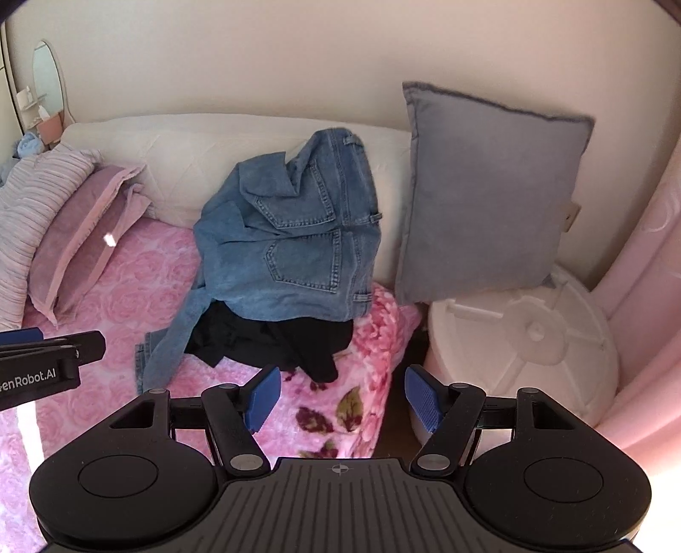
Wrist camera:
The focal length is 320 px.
Estimate the distance between the camera and the spot at pixel [299, 405].
Options: 29.6 cm | 17.3 cm | 86.3 cm | 50.5 cm
50.5 cm
Estimate the distance between the camera and the grey cushion seen at [490, 196].
Options: 24.3 cm | 12.0 cm | 49.1 cm
49.1 cm
Estimate the distance between the camera and the black garment seen at [273, 340].
Options: 51.9 cm | 24.9 cm | 12.0 cm
51.9 cm
Estimate the distance between the camera and the white round tub seen at [524, 340].
Options: 58.9 cm | 107.5 cm
58.9 cm
Estimate the distance between the camera and the spot at pixel [494, 415].
Options: 17.8 cm | 8.4 cm
8.4 cm
